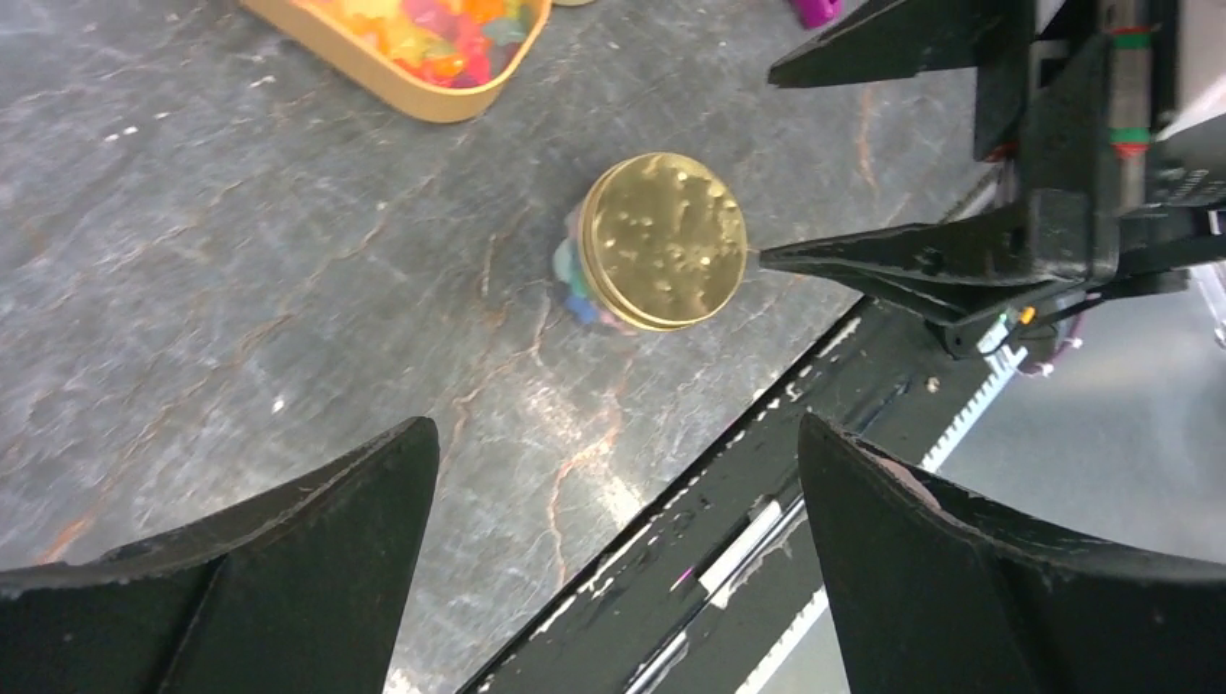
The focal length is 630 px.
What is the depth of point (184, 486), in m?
0.263
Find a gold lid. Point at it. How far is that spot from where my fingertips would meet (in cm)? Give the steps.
Where the fingertips would meet: at (614, 427), depth ≈ 14.9 cm
Gold lid: at (661, 242), depth ≈ 29.3 cm
Ahead = object depth - fingertip depth = 29.3 - 14.9 = 14.4 cm
Right of the fingertips ≈ 2.0 cm
Down from the fingertips ≈ -6.9 cm
Total distance = sqrt(ahead^2 + right^2 + down^2) = sqrt(14.4^2 + 2.0^2 + (-6.9)^2) = 16.1 cm
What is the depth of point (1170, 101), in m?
0.142
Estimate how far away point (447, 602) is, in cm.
30.3
